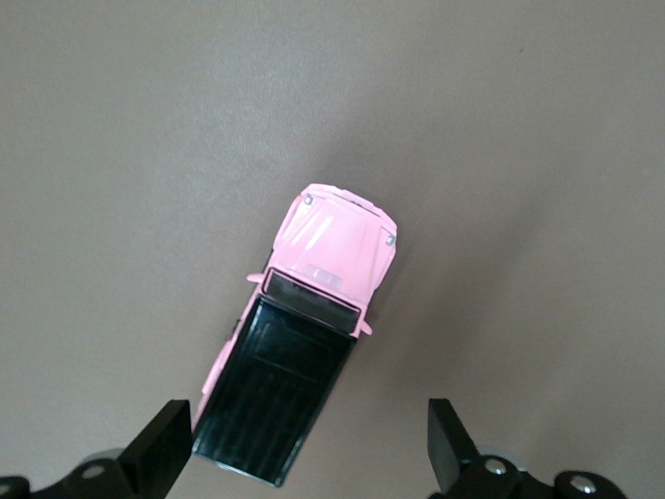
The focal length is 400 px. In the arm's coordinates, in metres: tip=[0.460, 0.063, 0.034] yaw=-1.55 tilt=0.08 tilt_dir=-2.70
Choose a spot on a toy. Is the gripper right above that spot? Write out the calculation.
Toy: pixel (301, 355)
Where the gripper would land: (310, 406)
Gap right in the image ≈ -0.003 m
Gap up in the image ≈ 0.024 m
Image right, in the arm's axes = (cos(yaw), sin(yaw)) = (cos(-1.55), sin(-1.55)) = (0.021, -1.000)
Image up, in the arm's axes = (-sin(yaw), cos(yaw)) = (1.000, 0.021)
Move = gap right × image right + gap up × image up = -0.003 × (0.021, -1.000) + 0.024 × (1.000, 0.021) = (0.024, 0.004) m
Target = tip + move = (0.460, 0.063) + (0.024, 0.004) = (0.484, 0.067) m
Distance to move = √(0.024² + 0.004²) = 0.024 m
Lined up (within 0.02 m)? 0.024 ≥ 0.02, so no
